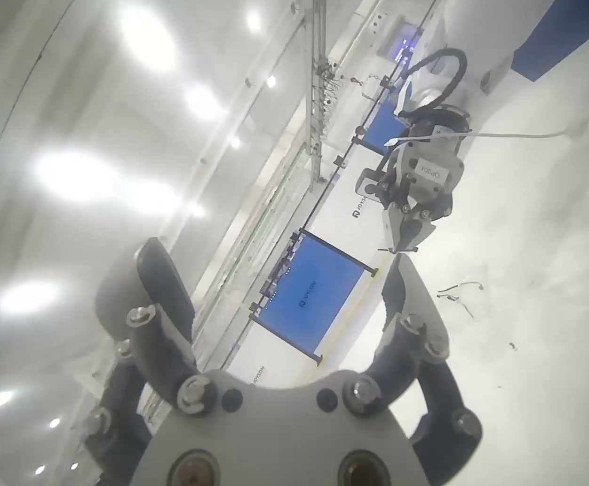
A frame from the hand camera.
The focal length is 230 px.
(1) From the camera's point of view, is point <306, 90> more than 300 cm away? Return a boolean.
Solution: True
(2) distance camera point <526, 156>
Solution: 36 cm
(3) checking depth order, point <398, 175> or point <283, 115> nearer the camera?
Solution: Point <398, 175>
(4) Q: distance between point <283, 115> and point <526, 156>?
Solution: 591 cm
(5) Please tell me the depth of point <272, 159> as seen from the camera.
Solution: 578 cm
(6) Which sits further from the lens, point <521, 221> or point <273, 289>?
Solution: Point <273, 289>
